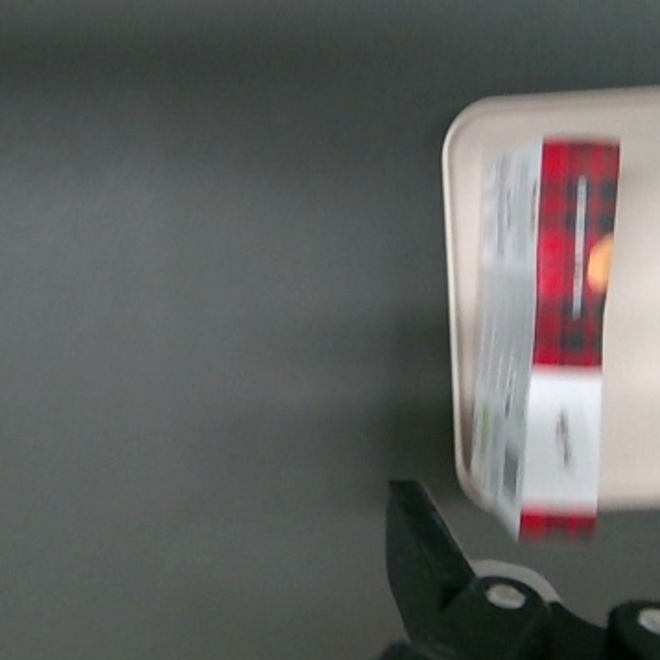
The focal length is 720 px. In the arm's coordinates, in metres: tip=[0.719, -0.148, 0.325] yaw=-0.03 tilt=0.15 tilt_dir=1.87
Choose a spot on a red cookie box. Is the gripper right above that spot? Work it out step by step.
Red cookie box: at (553, 323)
Going straight down, the gripper lands at: (229, 324)
Error right in the picture ~ 0.172 m
Error up in the picture ~ 0.011 m
Picture right, in the arm's axes = (cos(yaw), sin(yaw)) = (cos(-0.03), sin(-0.03)) = (1.000, -0.030)
Picture up, in the arm's axes = (-sin(yaw), cos(yaw)) = (0.030, 1.000)
Move = error right * picture right + error up * picture up = 0.172 * (1.000, -0.030) + 0.011 * (0.030, 1.000) = (0.172, 0.006) m
Goal = tip + move = (0.719, -0.148) + (0.172, 0.006) = (0.891, -0.142) m
Distance to move = sqrt(0.172**2 + 0.006**2) = 0.172 m
Lined up (within 0.02 m)? 0.172 >= 0.02, so no
